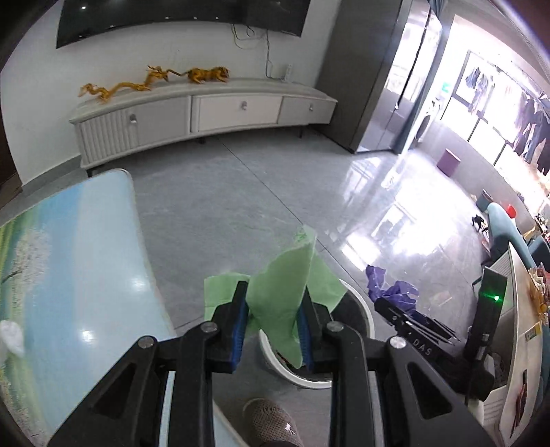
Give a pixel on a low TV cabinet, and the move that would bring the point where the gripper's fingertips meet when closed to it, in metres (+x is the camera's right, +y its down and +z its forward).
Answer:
[206,110], offset (-0.357, -0.696, 0.846)

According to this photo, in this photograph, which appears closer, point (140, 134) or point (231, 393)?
point (231, 393)

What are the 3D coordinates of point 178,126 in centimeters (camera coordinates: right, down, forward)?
(-50.0, -56.0, 94.2)

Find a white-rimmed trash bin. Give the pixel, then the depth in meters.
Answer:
(363,311), 0.417 meters

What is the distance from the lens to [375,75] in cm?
111.2

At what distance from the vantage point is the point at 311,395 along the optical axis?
483 millimetres

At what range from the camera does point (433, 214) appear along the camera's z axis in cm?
138.8

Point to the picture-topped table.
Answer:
(69, 241)

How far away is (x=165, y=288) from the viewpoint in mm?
615

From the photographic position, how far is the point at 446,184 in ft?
6.857

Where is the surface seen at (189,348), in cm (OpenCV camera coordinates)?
(-2.9, 4.1, 6.2)

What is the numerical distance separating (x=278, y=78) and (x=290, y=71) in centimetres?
11.3

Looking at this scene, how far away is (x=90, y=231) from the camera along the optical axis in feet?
0.595

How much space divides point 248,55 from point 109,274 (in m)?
1.530

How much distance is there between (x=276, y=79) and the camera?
1.342m

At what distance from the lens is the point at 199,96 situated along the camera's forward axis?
0.880 meters

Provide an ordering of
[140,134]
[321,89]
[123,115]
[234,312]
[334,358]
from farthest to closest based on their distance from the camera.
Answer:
[321,89], [140,134], [123,115], [234,312], [334,358]

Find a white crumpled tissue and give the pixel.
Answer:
[10,339]

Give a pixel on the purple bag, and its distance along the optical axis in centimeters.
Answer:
(392, 291), 22.1 centimeters

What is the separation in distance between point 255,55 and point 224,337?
1620 millimetres

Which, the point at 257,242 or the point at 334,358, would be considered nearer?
the point at 334,358

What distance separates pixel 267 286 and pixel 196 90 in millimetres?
1125
